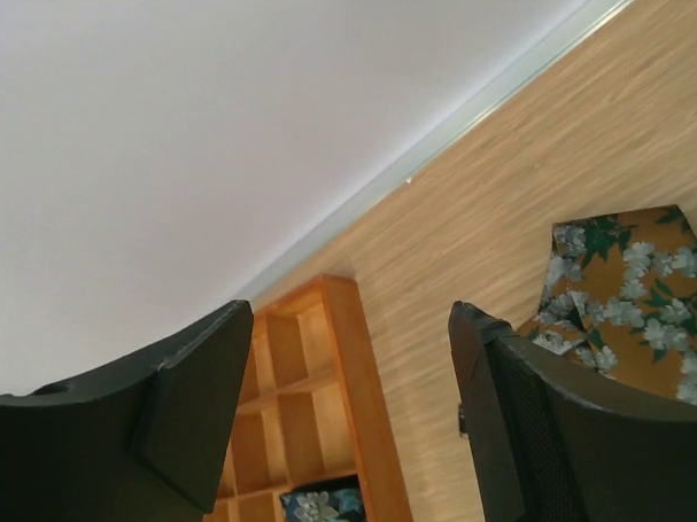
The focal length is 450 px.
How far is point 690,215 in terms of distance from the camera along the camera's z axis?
0.274 metres

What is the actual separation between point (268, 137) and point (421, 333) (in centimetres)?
21.3

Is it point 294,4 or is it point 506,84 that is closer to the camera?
point 294,4

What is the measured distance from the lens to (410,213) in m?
0.419

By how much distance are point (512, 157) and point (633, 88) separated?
92 mm

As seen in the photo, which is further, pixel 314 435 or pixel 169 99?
pixel 314 435

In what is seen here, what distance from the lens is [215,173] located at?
1.307 feet

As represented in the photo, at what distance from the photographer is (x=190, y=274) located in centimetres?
52.8

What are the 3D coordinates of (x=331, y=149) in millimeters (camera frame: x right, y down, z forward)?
(-16, -102, 414)

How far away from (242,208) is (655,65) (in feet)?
1.174

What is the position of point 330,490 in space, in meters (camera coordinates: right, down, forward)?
(-0.014, 0.182, 0.355)

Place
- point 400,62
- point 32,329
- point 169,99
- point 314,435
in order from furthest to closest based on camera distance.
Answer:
point 32,329 → point 314,435 → point 400,62 → point 169,99

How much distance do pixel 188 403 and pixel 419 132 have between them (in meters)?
0.370

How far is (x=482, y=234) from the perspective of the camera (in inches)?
14.43

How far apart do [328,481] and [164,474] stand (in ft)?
1.034

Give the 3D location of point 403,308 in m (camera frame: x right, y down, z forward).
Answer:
(0.050, 0.043, 0.407)

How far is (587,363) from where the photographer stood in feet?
0.912

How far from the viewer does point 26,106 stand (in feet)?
0.977

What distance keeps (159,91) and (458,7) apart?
8.76 inches

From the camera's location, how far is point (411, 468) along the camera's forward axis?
0.374m

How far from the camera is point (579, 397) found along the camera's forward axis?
7.3cm

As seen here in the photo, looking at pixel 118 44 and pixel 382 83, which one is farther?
pixel 382 83

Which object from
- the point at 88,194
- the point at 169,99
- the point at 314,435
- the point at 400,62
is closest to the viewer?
the point at 169,99
